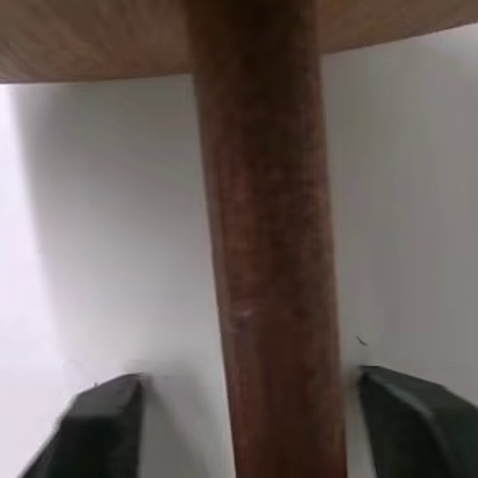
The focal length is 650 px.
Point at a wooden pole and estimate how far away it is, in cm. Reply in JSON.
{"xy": [251, 27], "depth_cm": 6.1}
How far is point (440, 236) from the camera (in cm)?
10.2
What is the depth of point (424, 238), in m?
0.102
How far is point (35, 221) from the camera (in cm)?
10.3
